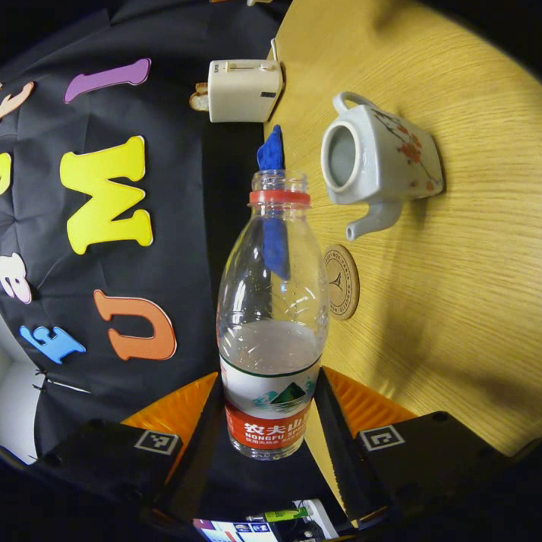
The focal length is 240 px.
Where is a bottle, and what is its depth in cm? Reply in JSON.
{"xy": [271, 311], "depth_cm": 10.0}
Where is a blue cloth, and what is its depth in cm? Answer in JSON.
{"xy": [275, 231], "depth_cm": 10.5}
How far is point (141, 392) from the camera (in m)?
0.763
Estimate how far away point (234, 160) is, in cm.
57.6
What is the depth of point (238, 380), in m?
0.104
